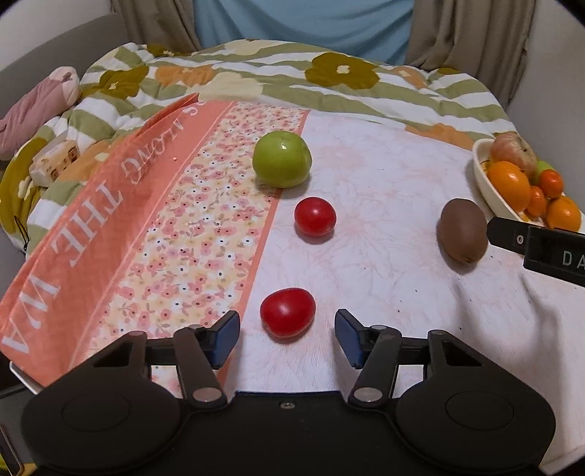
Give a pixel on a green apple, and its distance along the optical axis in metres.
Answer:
[282,159], 0.220 metres

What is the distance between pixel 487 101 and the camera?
74.3 centimetres

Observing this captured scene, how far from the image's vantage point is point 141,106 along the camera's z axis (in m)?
0.73

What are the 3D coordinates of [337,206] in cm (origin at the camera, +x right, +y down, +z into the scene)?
(4.5, -4.3, 24.0)

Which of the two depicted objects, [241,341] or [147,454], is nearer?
[147,454]

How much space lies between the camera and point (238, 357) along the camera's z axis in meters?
0.17

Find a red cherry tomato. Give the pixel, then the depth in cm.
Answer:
(288,312), 14.0 cm

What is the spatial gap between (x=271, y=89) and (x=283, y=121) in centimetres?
50.3

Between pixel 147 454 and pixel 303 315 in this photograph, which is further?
pixel 303 315

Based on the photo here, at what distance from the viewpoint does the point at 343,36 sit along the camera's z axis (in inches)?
42.12

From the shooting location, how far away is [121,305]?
181mm

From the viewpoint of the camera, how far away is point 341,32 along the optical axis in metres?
1.05

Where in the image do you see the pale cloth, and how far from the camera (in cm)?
[384, 293], 19.4 cm

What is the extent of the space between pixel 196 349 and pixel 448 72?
1.35m

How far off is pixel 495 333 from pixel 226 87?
36.14 inches

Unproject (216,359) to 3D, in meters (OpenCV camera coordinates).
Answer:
(-0.031, 0.045, 0.110)

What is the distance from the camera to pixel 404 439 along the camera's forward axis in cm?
4.4

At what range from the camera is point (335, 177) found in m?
0.26

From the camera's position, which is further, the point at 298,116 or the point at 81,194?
the point at 298,116

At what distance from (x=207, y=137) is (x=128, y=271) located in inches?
7.46
